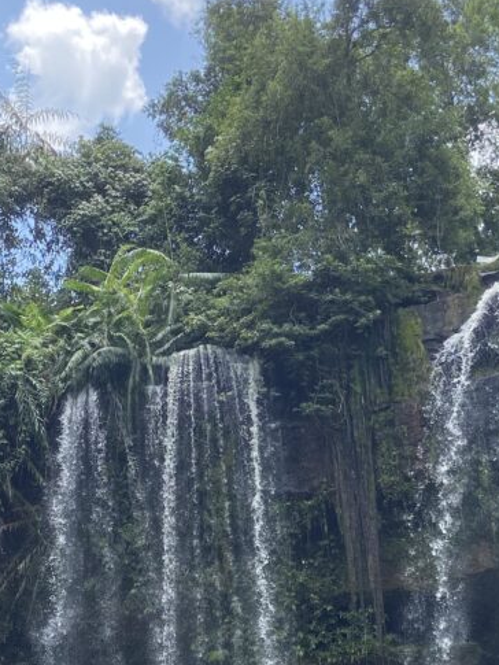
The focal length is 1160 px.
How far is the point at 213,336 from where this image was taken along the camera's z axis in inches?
721

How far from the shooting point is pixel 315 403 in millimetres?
17444

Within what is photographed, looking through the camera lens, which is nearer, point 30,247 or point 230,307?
point 230,307

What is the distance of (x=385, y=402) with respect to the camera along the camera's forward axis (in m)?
17.5

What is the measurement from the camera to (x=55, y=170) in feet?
80.1

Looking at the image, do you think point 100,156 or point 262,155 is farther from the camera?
point 100,156

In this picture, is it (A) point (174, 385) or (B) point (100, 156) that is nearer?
(A) point (174, 385)

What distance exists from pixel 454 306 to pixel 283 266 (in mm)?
2707

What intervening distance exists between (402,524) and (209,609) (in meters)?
3.10

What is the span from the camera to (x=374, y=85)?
757 inches

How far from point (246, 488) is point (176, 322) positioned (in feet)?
10.2

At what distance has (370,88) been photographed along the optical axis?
759 inches

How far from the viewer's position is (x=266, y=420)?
58.4 feet

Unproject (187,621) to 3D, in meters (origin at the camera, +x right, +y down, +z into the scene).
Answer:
(-0.90, 4.16, 16.31)

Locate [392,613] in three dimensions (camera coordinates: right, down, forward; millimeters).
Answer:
(2057, 4019, 16226)

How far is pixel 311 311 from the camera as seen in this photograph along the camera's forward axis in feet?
59.3

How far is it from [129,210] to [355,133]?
22.0 feet

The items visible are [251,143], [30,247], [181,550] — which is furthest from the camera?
[30,247]

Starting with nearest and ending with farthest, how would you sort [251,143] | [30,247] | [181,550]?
[181,550], [251,143], [30,247]

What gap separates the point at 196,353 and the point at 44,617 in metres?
4.62

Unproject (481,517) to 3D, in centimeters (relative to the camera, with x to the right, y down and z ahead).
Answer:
(331, 263, 1625)

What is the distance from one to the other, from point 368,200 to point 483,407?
3.90 m

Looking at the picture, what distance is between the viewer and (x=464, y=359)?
683 inches
